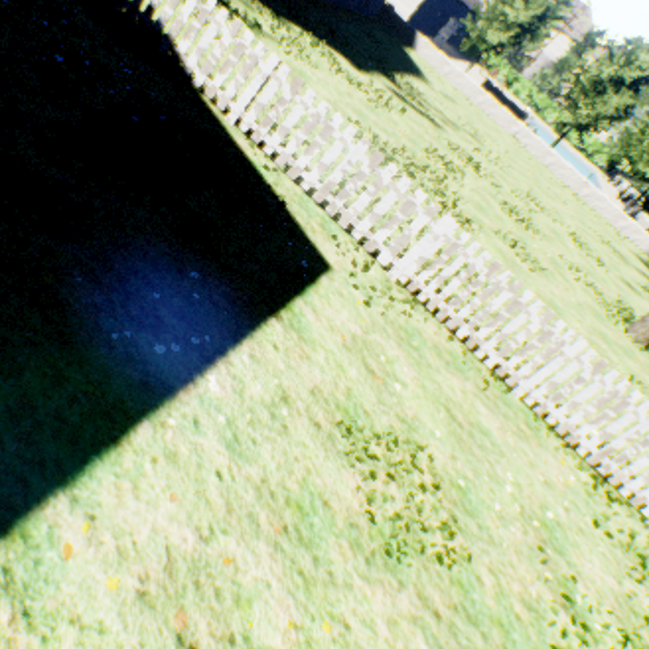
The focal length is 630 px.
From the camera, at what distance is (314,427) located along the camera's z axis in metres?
6.08

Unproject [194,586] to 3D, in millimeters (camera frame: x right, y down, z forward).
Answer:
(-841, 1628, 4194)

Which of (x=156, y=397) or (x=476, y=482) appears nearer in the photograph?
(x=156, y=397)

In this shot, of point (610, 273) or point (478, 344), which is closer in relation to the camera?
point (478, 344)

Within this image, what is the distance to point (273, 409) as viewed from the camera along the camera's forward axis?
230 inches

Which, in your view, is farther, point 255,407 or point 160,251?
point 160,251

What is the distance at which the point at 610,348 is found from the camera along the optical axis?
612 inches

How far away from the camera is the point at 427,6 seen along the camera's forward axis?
4090 cm

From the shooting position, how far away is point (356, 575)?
523 centimetres

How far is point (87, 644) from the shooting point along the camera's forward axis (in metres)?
3.54

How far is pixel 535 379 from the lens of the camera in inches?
375

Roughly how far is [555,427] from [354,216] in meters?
4.32

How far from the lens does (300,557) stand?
4.96 meters

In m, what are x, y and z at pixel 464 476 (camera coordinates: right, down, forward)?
(1.48, 1.60, 7.30)

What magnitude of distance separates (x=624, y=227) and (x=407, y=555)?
33458 mm

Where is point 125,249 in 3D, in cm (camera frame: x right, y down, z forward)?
(-192, -73, 587)

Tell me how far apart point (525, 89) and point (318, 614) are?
217 feet

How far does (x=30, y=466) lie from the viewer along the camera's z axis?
391 centimetres

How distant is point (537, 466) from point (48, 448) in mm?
6491

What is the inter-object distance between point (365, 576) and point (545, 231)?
17.6m

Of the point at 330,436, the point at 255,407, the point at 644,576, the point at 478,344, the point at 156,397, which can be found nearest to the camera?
the point at 156,397

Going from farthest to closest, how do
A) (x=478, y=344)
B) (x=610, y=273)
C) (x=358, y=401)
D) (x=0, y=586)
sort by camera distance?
(x=610, y=273)
(x=478, y=344)
(x=358, y=401)
(x=0, y=586)

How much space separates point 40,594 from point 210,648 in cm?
108
